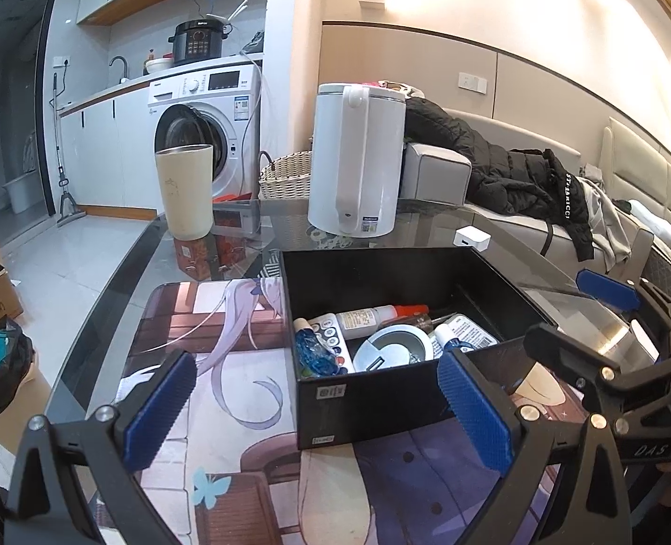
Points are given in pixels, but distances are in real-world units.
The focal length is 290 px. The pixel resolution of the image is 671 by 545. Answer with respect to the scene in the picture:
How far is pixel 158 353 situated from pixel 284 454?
13.2 cm

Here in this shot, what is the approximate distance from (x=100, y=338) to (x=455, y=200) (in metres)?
0.98

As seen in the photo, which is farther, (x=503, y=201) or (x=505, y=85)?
(x=505, y=85)

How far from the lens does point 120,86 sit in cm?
104.0

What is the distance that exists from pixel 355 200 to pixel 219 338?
22.5 centimetres

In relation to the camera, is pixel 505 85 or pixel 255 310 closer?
pixel 255 310

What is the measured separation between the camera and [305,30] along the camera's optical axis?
98.7 centimetres

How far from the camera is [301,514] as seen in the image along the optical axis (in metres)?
0.11

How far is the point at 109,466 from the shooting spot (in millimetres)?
38

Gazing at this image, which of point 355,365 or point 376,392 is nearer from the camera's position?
point 376,392

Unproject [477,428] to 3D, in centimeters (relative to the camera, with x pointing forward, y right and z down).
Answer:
(7.5, 4.6, 5.0)

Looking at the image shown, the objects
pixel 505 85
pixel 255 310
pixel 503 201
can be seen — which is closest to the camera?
pixel 255 310

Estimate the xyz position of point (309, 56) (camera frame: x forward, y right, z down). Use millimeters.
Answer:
(1146, -111, -1083)

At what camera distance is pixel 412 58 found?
1.25 meters

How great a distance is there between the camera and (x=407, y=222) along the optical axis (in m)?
0.51

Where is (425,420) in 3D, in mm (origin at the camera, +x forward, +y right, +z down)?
(160, 58, 94)

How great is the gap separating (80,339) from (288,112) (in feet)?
3.71

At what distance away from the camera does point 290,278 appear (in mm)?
218

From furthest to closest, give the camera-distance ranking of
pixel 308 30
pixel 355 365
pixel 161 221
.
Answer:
pixel 308 30
pixel 161 221
pixel 355 365

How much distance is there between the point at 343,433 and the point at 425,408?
0.05m

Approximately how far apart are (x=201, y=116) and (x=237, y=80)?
0.23 metres

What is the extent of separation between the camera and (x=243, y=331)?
234 mm

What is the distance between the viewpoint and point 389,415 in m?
0.14
